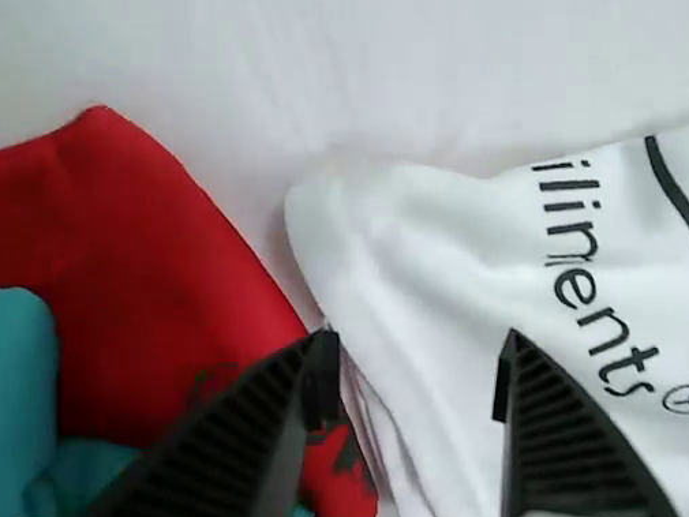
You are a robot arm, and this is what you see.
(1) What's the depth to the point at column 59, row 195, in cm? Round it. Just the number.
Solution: 18
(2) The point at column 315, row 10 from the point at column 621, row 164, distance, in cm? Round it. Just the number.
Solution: 9
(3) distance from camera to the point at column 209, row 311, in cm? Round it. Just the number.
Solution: 18
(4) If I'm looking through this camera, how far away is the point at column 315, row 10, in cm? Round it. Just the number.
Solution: 16
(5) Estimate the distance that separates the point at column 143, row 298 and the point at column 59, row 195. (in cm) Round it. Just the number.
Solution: 4
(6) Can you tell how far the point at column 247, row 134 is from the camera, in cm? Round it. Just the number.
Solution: 17
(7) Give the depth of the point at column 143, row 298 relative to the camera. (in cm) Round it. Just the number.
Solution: 18
